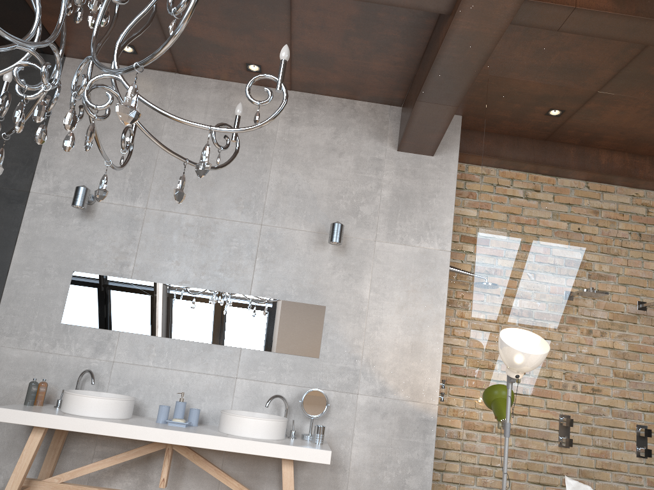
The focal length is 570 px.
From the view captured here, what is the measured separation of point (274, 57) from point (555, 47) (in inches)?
74.5

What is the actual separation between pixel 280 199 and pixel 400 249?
3.23 ft

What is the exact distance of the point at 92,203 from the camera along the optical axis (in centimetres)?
418

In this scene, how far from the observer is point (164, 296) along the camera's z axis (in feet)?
13.4

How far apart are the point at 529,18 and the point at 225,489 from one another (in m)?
3.44

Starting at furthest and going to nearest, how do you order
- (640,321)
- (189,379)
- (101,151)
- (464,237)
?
(464,237)
(189,379)
(640,321)
(101,151)

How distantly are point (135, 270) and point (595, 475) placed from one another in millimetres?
3308

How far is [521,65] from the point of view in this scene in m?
3.78

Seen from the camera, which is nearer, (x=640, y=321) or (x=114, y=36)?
(x=640, y=321)

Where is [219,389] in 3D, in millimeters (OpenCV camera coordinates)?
(-753, 1012, 3964)

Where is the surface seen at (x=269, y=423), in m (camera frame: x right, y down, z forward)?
(-0.36, 1.11, 3.51)

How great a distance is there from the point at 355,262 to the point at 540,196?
137 cm

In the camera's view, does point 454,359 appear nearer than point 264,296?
No

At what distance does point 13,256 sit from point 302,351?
2197 millimetres

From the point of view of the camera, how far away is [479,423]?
134 inches

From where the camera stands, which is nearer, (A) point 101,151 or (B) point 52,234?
(A) point 101,151

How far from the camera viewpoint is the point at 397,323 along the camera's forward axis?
414 cm

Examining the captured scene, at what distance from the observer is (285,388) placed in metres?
3.99

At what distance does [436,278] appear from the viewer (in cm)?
424

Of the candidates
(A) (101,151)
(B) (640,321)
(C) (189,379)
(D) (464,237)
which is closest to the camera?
(A) (101,151)

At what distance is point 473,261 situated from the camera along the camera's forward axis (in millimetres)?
4725

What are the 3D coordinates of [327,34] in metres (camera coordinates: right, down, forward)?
(0.01, -1.39, 3.72)

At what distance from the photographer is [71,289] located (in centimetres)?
405
